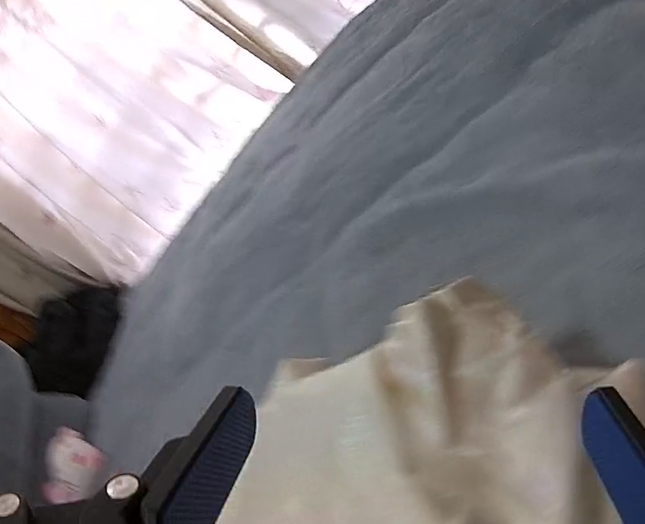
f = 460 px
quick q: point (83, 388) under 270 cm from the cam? Yes
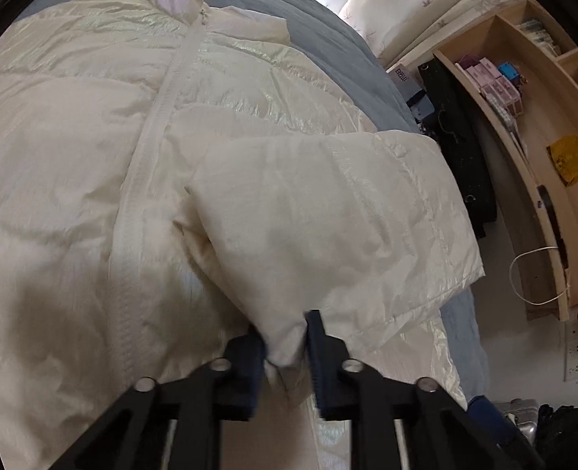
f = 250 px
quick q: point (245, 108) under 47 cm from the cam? Yes
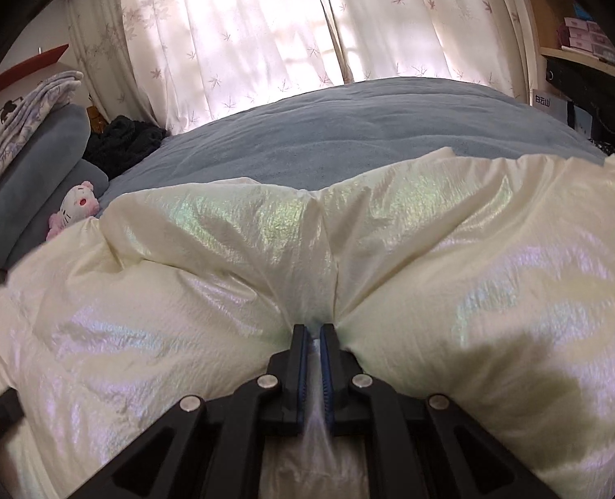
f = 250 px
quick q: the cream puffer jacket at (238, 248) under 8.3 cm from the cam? No
